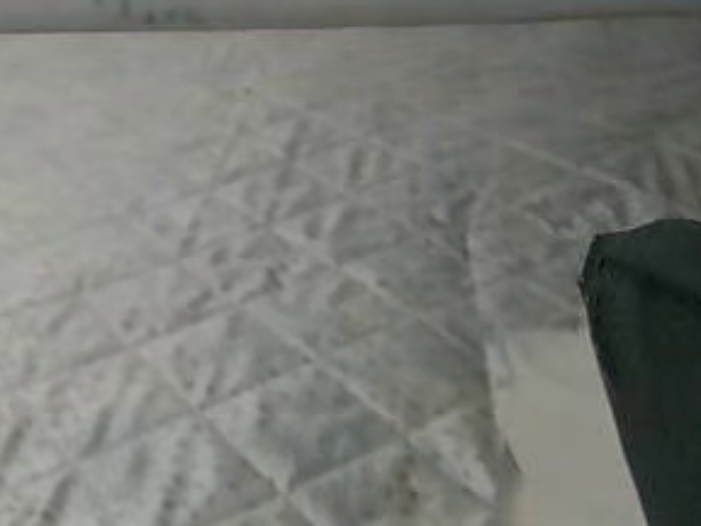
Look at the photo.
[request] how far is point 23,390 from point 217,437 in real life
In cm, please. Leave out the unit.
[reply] 15.5
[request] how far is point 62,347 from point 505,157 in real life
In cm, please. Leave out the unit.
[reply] 47.6
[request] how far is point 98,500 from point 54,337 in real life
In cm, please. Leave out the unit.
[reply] 18.3
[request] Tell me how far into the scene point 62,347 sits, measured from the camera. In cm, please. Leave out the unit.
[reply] 73.7
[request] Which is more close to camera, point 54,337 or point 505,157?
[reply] point 54,337
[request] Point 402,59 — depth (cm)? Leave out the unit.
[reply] 121.8
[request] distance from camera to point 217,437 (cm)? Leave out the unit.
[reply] 65.3
